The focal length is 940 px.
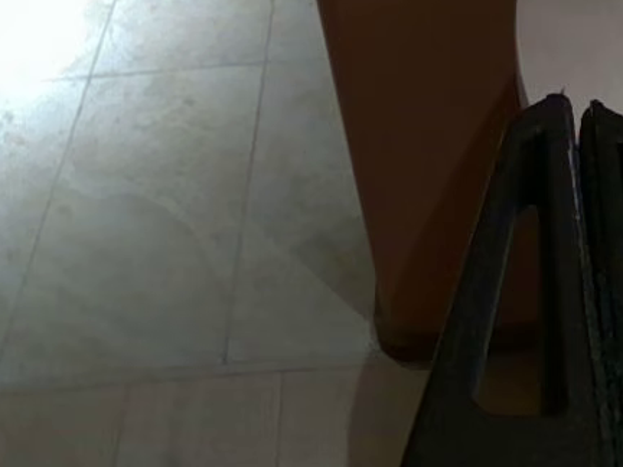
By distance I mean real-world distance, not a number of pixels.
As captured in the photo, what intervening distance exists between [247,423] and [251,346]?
0.10 metres

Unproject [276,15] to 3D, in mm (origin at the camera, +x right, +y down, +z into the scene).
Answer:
(-58, -372, 1618)

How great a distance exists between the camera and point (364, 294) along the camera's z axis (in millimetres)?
1236

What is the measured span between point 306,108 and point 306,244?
263 millimetres

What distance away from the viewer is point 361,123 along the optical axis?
2.985ft

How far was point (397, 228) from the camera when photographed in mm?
1036

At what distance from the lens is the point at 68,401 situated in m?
1.23

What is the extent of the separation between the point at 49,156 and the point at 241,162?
0.957 feet

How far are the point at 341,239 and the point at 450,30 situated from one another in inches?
20.62

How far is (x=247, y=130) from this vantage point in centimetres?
145.9

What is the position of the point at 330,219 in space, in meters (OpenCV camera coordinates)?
(0.030, -0.019, 1.324)

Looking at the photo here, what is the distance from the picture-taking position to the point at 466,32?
0.82m

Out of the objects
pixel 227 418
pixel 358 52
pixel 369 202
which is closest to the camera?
pixel 358 52

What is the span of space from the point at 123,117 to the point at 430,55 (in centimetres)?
78.3

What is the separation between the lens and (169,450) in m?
1.16

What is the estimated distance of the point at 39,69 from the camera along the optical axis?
1.61 metres

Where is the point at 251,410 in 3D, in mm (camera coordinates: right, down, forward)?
(-67, 211, 1171)

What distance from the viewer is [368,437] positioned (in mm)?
1117

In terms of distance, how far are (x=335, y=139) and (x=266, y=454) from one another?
49.9 centimetres

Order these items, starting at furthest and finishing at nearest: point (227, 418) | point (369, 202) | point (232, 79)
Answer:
1. point (232, 79)
2. point (227, 418)
3. point (369, 202)

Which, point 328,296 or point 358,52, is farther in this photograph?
point 328,296

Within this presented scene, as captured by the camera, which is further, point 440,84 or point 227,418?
point 227,418

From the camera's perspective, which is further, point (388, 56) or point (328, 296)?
point (328, 296)
